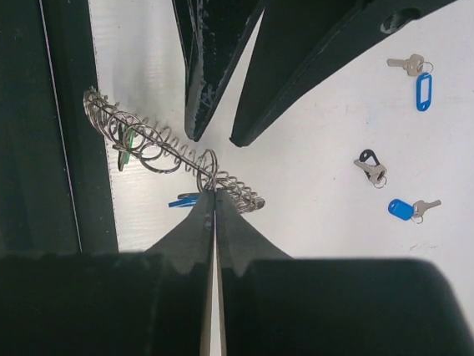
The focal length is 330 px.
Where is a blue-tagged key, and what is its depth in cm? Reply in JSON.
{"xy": [425, 82], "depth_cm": 39.8}
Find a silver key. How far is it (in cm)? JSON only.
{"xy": [413, 63], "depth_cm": 38.5}
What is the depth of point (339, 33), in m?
0.09
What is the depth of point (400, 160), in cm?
42.2
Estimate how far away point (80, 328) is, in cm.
2.9
